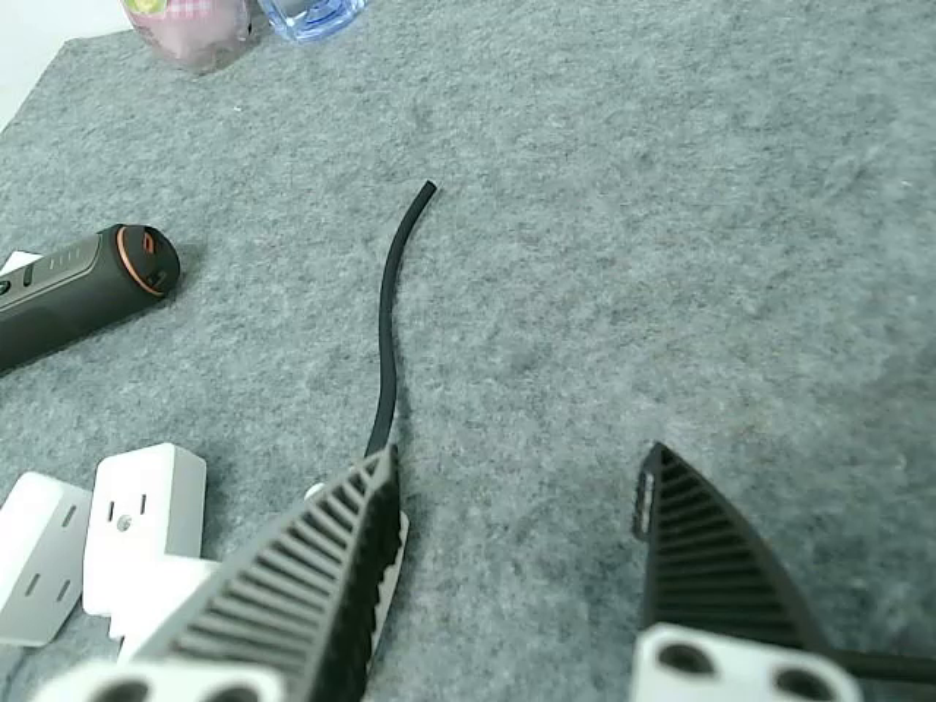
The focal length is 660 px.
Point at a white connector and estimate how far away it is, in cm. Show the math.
Location: (44, 515)
Edges: (30, 645), (48, 478)
Apparent size = sqrt((48 - 30)^2 + (645 - 478)^2) = 168 px
Physical size ≈ 5.2 cm
Distance from the camera = focal length * physical size / apparent size = 660 * 5.2 / 168 = 20.4 cm
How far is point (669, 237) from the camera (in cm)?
22.3
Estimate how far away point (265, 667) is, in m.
0.08
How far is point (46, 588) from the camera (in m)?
0.21
